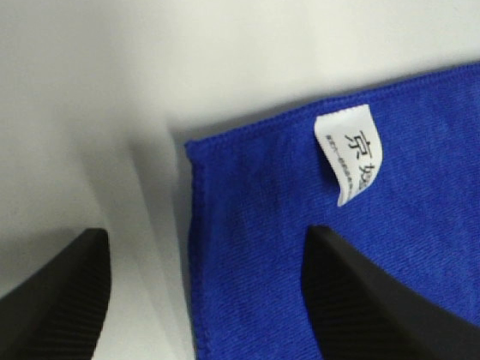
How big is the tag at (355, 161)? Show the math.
Real size ≈ 3.0 cm
Edges: (339, 111), (365, 189)
Size in the image = √((365 − 339)² + (189 − 111)²) = 82 px
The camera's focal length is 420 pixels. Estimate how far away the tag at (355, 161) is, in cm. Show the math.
Distance from the camera = focal length × real size / size in the image = 420 × 3.0 / 82 = 15.4 cm
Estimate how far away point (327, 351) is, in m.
0.103
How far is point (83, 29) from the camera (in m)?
0.123
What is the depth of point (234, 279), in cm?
14.3
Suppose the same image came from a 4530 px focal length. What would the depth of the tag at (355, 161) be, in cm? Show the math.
Distance from the camera = focal length × real size / size in the image = 4530 × 3.0 / 82 = 165.7 cm
